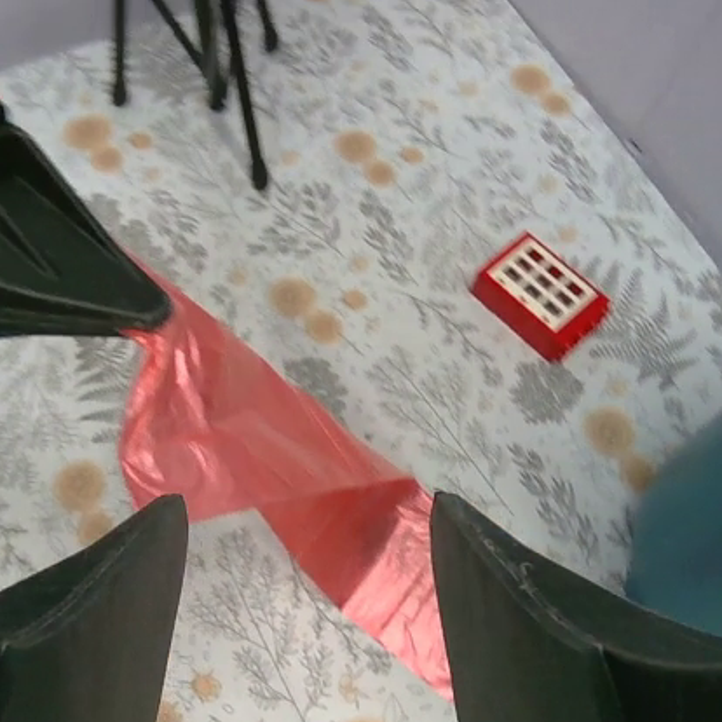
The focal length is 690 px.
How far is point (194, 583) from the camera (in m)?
0.511
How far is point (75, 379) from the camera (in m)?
0.573
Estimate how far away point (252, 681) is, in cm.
48.6
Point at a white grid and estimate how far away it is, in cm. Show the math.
Location: (532, 274)
Edges: (508, 253), (576, 313)
Apparent size = √((576 - 508)² + (313 - 253)²) = 91 px
Physical size ≈ 7.6 cm
Distance from the camera = focal length × physical size / apparent size = 690 × 7.6 / 91 = 57.6 cm
